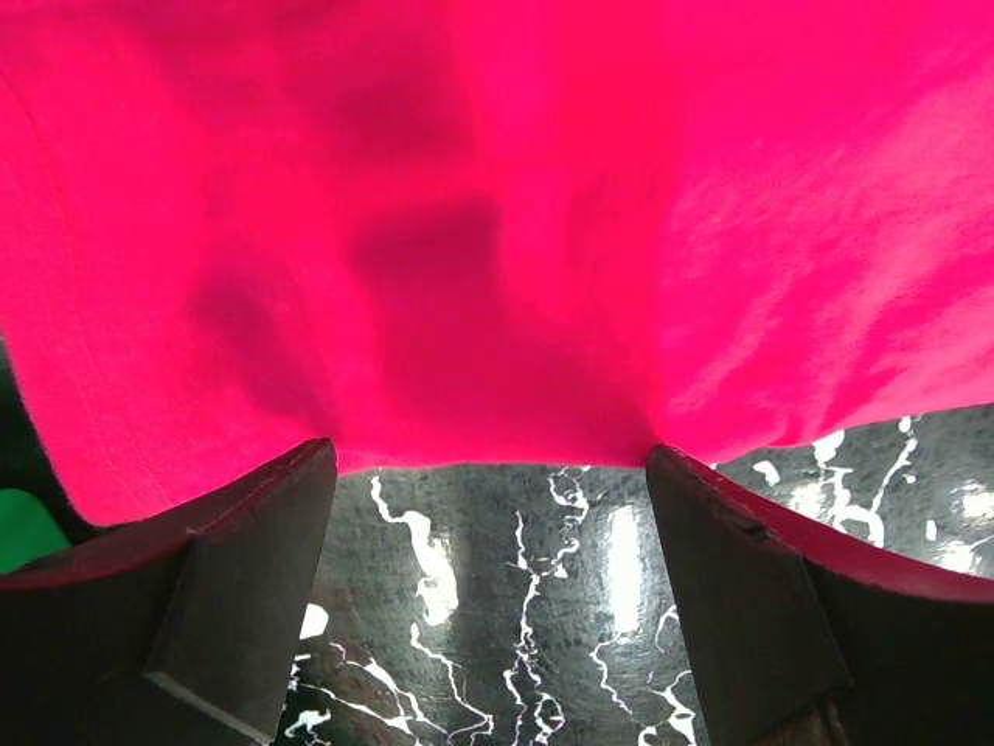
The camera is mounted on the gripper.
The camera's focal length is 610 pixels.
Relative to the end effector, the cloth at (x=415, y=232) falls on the left.
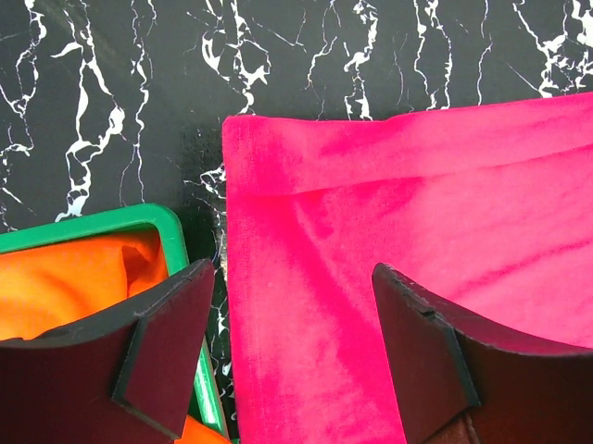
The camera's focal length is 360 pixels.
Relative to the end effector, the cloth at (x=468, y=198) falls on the right.
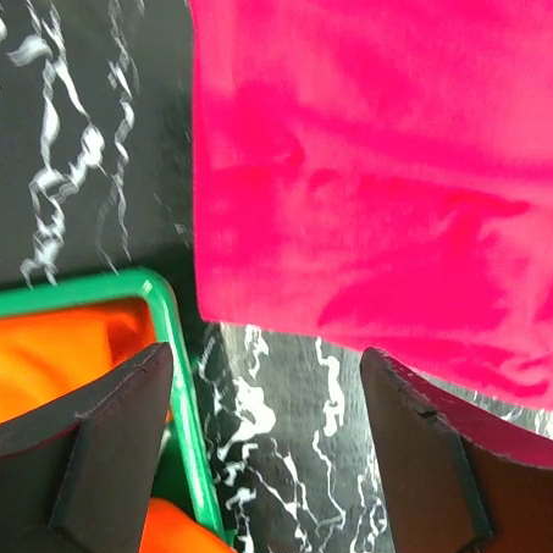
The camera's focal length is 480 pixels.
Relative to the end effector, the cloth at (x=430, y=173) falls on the right.
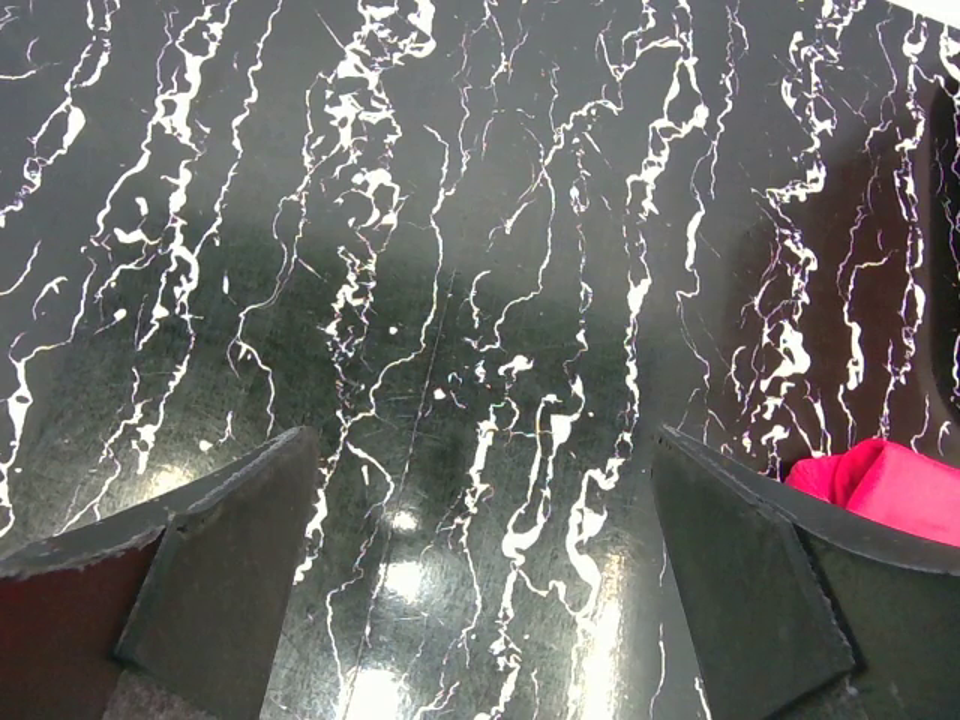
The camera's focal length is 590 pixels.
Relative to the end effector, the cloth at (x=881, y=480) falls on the right.
